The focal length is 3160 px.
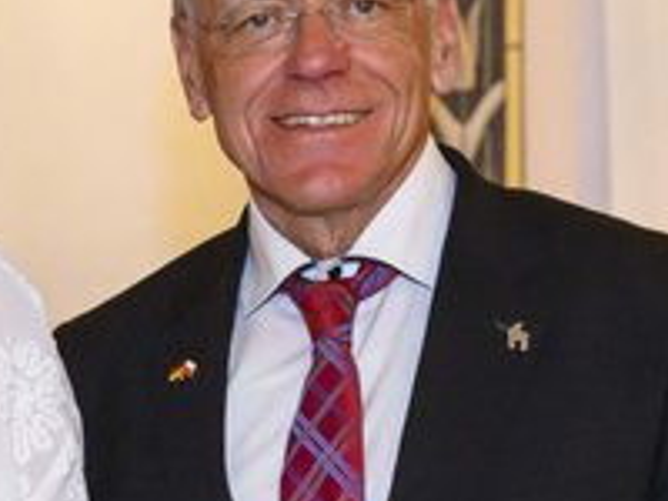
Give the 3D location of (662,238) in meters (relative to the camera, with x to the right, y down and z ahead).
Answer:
(0.25, -0.01, 2.52)

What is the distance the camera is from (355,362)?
2538mm

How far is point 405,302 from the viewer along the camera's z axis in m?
2.57

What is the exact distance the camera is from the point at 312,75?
249 cm

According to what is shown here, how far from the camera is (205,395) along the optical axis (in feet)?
8.32

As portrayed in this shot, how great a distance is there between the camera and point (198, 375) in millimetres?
2553

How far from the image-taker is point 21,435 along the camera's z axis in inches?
97.1

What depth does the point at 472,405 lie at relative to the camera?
2446 millimetres

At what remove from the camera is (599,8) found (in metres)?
5.58

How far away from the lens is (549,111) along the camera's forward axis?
557 cm

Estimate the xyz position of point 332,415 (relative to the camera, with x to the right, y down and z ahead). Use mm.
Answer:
(-2, 130, 2494)
